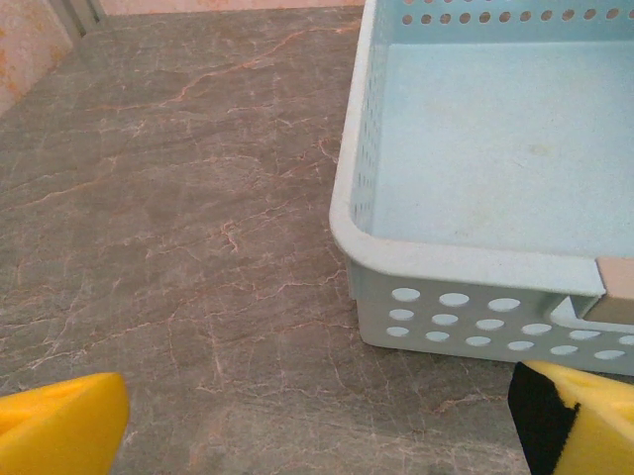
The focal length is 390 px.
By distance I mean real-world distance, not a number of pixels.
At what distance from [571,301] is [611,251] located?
117 mm

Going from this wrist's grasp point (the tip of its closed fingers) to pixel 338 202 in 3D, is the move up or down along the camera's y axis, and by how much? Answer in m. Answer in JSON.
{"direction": "up", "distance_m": 0.045}

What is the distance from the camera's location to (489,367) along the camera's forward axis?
0.16 metres

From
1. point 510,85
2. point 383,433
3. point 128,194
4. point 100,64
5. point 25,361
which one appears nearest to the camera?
point 383,433

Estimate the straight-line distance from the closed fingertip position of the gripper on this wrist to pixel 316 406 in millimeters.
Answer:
71

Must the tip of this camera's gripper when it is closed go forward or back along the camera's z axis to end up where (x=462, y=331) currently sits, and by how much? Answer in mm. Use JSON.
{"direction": "forward", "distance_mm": 43}

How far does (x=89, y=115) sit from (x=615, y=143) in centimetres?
36.7

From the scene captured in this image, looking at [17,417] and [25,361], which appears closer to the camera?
[17,417]

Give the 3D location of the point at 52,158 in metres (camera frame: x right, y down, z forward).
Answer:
(-0.184, -0.057, 0.274)

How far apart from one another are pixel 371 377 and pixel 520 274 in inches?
3.51

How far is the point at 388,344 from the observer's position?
161 millimetres

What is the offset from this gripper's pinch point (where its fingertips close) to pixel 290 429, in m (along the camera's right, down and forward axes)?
(-0.010, 0.040, 0.058)

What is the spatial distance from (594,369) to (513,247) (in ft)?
0.21

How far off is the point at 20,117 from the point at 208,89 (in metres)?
0.15

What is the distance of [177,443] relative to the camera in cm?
15.2

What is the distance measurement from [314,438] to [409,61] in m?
0.28

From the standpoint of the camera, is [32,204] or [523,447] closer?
[523,447]

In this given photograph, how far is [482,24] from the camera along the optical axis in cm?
30.2

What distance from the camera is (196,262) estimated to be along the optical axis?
206 mm

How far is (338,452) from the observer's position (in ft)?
0.48

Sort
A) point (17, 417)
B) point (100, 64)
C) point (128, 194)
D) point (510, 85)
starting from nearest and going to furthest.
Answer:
point (17, 417) → point (128, 194) → point (510, 85) → point (100, 64)

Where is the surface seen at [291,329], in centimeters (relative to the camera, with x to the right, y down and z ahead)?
(-0.9, 4.1, 17.8)

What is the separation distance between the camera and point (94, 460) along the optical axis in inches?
3.22

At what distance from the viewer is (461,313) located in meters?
0.12

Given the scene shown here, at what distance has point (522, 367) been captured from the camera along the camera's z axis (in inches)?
3.49

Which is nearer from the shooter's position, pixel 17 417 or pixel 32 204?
pixel 17 417

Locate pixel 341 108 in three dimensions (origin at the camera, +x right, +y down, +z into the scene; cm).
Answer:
(2.1, -9.4, 28.0)
